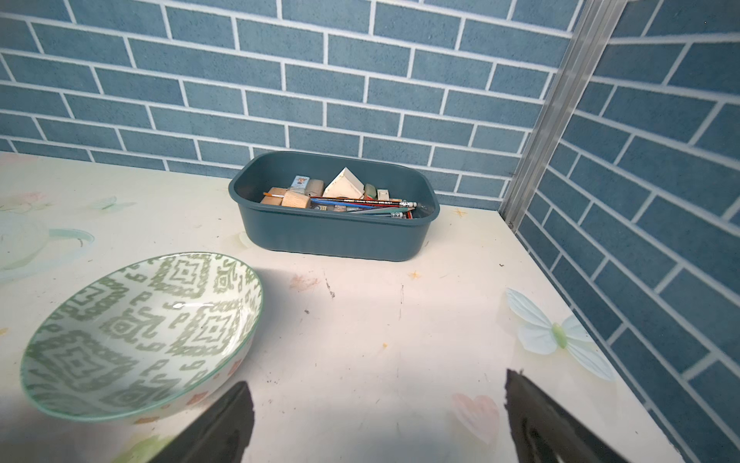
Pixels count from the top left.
**Question:** Left or right: where is the lattice bowl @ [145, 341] relative to the jaws?
**Answer:** Left!

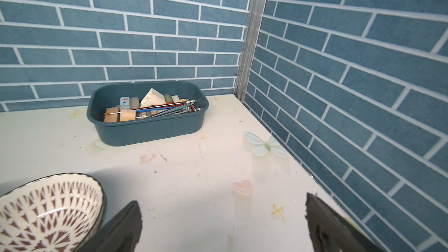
**Question:** Left or right: where is the brown-lattice white bowl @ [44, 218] relative to the jaws?
**Answer:** Left!

